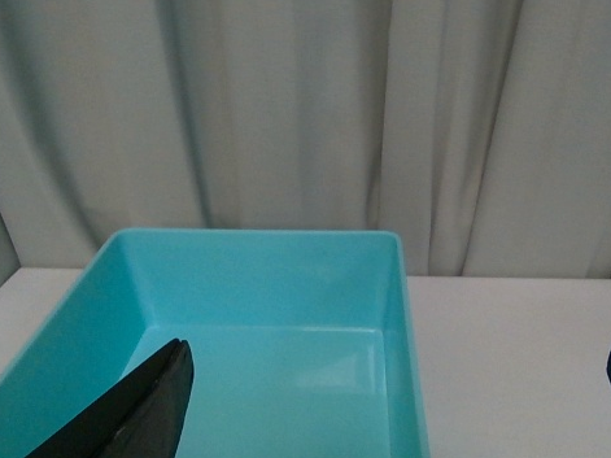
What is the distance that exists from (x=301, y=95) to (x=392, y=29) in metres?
0.09

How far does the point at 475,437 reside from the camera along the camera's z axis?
372 mm

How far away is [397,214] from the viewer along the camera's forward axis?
1.621ft

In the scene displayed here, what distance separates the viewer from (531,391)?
40.7 cm

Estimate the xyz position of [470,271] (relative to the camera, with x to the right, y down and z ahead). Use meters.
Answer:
(0.174, 0.045, 0.535)

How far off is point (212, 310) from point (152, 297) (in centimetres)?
5.4

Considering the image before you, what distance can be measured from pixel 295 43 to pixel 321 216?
168 millimetres

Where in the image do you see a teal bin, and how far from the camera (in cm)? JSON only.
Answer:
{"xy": [414, 409], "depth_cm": 27.0}

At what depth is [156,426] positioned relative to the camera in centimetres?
8.6

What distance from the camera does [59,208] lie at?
524mm

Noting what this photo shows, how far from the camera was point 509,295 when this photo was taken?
512 mm

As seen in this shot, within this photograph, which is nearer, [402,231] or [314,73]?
[314,73]

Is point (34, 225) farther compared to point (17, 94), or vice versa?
point (34, 225)

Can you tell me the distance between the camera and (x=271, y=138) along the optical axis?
45.8cm

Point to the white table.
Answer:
(554, 384)

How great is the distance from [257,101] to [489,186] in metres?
0.22

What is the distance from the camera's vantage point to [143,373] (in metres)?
0.09

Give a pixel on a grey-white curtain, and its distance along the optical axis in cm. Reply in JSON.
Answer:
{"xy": [347, 86], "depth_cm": 43.4}

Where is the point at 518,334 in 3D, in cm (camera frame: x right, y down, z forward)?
(19.7, 9.7, 46.4)
